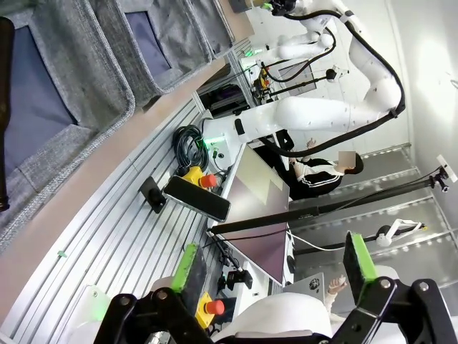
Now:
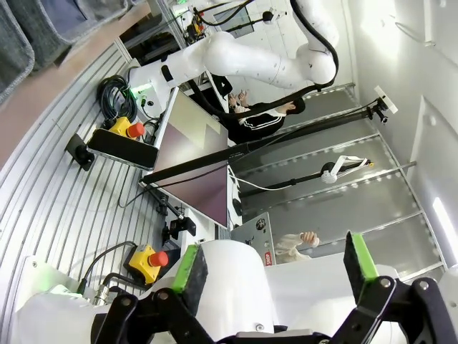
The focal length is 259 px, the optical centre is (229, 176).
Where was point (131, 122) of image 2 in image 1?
[202, 172]
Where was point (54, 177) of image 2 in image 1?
[126, 214]
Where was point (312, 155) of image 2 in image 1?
[366, 216]
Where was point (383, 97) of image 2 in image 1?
[444, 166]
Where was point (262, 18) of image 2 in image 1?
[326, 77]
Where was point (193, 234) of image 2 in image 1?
[249, 287]
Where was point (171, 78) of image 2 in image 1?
[243, 132]
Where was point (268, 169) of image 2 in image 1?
[321, 228]
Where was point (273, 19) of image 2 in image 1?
[336, 78]
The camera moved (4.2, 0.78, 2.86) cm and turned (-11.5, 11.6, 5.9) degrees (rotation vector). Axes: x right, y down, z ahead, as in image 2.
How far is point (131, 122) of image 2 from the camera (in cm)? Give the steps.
Match in image 1: (202, 172)
Lens distortion: too large to triangulate
Depth by eye ≈ 78.0 cm
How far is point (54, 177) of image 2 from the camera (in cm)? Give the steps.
Match in image 1: (126, 214)
Lens distortion: too large to triangulate
Depth by eye ≈ 46.7 cm
